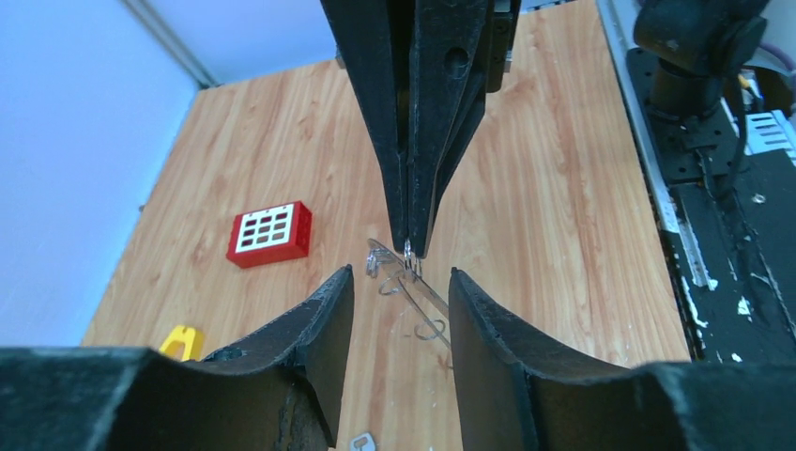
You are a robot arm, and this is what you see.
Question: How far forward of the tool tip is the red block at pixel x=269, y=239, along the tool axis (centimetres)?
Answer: Roughly 21.4 cm ahead of the tips.

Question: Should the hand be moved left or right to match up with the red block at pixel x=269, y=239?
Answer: The red block at pixel x=269, y=239? left.

